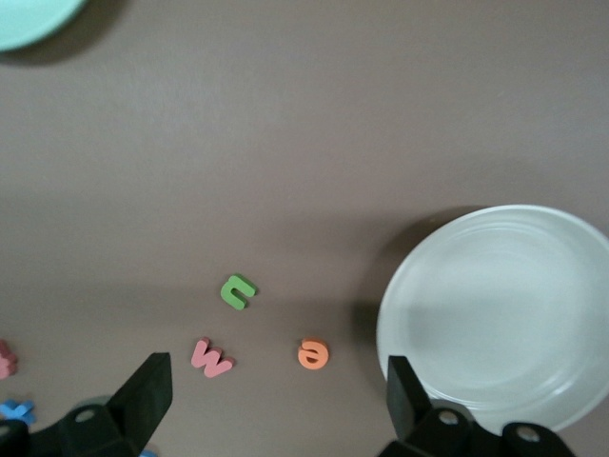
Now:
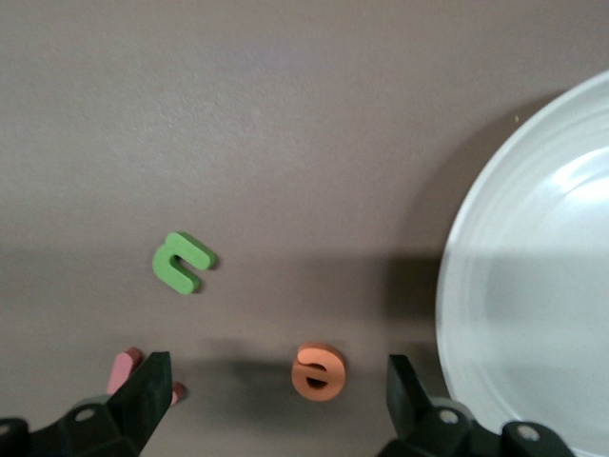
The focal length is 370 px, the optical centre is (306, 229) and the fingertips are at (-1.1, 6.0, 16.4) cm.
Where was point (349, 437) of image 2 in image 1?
[329, 388]
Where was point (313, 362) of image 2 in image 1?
[310, 349]
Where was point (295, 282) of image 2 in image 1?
[302, 303]
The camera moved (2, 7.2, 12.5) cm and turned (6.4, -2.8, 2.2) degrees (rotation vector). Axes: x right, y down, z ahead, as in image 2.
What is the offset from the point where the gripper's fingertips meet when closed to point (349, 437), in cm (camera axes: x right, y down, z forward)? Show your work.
In image 1: (329, 388)
Lens distortion: small
Corrected for the turn = (329, 388) rotated by (-6.4, 2.8, -2.2) degrees = (356, 439)
Disparity in x = 356 − 349 = 7 px, too small to triangulate
Depth ≈ 18.0 cm
Right of the camera = (x − centre x) × depth / focal length = (349 − 306) × 18.0 / 370 = 2.1 cm
Down from the camera = (y − centre y) × depth / focal length = (437 − 229) × 18.0 / 370 = 10.1 cm
Offset = (right, down, depth) − fingertips = (2.1, 10.1, 18.0) − (-1.1, 6.0, 16.4) = (3.2, 4.1, 1.6) cm
Between the fingers? no
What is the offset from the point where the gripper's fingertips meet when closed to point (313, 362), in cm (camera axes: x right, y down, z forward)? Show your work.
In image 1: (310, 349)
Lens distortion: small
Corrected for the turn = (310, 349) rotated by (-6.4, 2.8, -2.2) degrees = (334, 396)
Disparity in y = 396 − 362 = 34 px
Pixels from centre = 396 − 229 = 167 px
Depth = (focal length × move down − pixels from centre × move ahead) / disparity = (370 × 7.2 − 167 × 12.5) / 34 = (2664 − 2087.5) / 34 = 576.5 / 34 = 17.0 cm
Right of the camera = (x − centre x) × depth / focal length = (313 − 306) × 17.0 / 370 = 0.3 cm
Down from the camera = (y − centre y) × depth / focal length = (362 − 229) × 17.0 / 370 = 6.1 cm
Offset = (right, down, depth) − fingertips = (0.3, 6.1, 17.0) − (-1.1, 6.0, 16.4) = (1.4, 0.1, 0.6) cm
Between the fingers? yes
